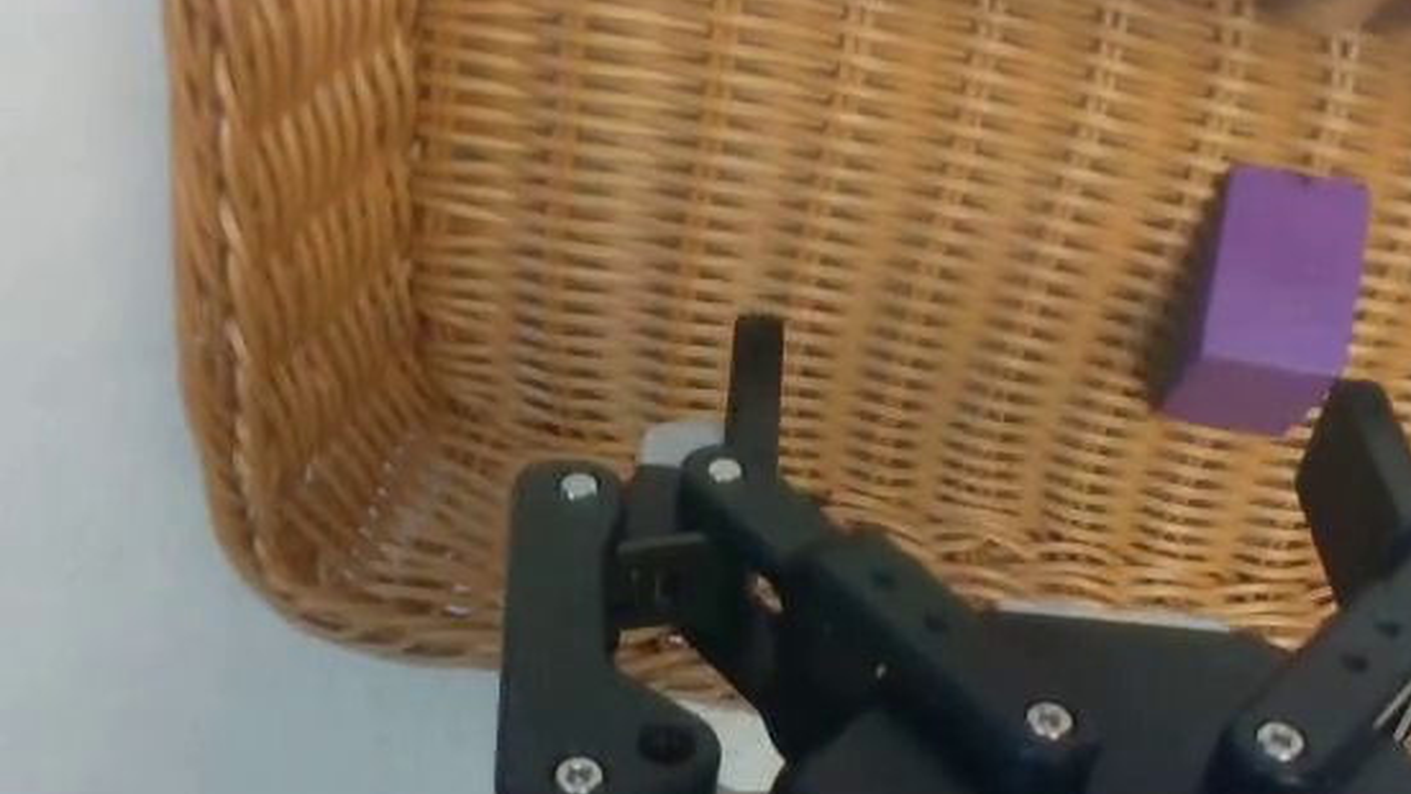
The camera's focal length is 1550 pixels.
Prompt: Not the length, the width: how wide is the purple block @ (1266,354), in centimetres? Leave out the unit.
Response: 3.3

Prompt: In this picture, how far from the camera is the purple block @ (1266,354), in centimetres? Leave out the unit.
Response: 32.7

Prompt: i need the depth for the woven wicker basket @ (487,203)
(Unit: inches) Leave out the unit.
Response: 13.2

